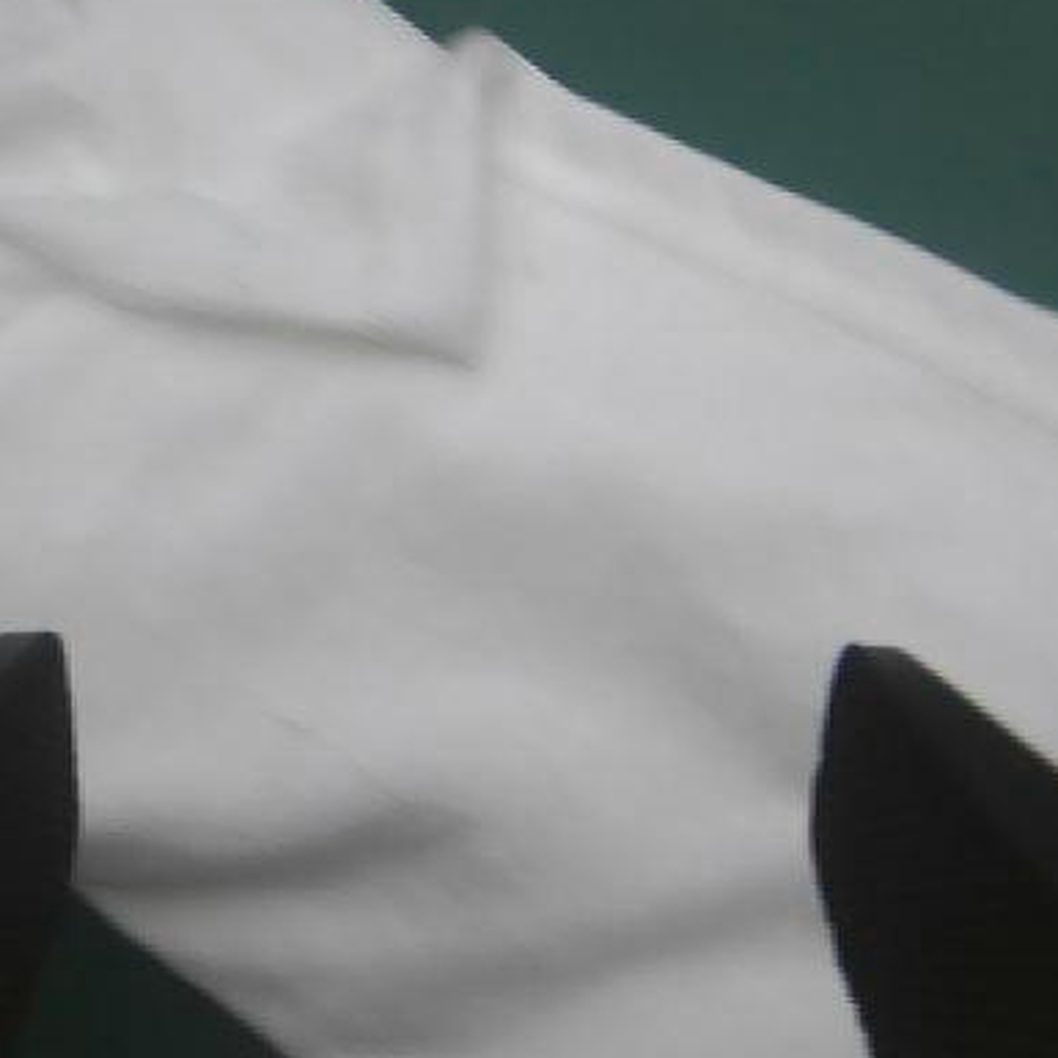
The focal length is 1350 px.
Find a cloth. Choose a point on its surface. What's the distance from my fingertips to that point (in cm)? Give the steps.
Where the fingertips would meet: pixel (449, 735), depth ≈ 12.2 cm
Cloth: pixel (452, 454), depth ≈ 26.3 cm
Forward = object depth - fingertip depth = 26.3 - 12.2 = 14.1 cm
Right of the fingertips ≈ 0.2 cm
Down from the fingertips ≈ -1.7 cm
Straight-line distance = √(forward² + right² + down²) = √(14.1² + 0.2² + (-1.7)²) = 14.2 cm
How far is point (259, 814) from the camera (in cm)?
25.0
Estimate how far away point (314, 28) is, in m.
0.296
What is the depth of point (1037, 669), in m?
0.241
